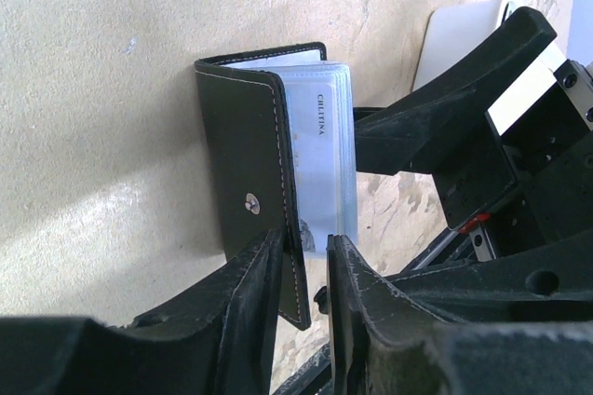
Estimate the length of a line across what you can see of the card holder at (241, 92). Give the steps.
True size ≈ 13.5 cm
Opposite edges: (259, 50), (298, 327)
Apparent size = sqrt((298 - 259)^2 + (327 - 50)^2) = 280 px
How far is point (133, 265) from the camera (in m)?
0.185
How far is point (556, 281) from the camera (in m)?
0.131
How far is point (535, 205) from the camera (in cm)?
17.0
